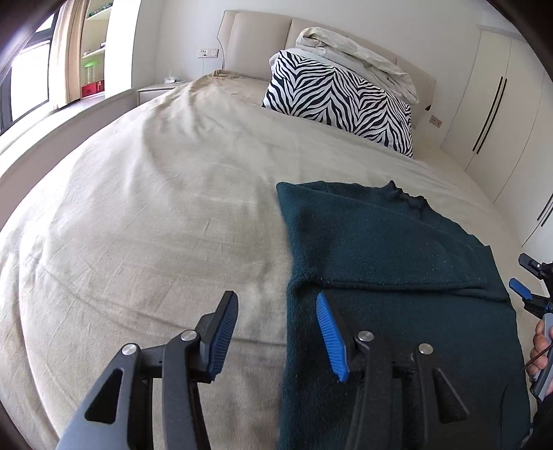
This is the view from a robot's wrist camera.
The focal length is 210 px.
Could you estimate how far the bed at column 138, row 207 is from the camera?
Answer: 0.195 metres
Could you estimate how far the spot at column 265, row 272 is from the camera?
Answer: 0.188 metres
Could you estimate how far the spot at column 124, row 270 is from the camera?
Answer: 0.146 metres
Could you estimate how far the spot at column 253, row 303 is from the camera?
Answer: 0.163 metres
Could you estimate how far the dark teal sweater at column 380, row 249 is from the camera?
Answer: 0.229 metres
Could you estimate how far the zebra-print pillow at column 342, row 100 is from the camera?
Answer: 0.585 metres
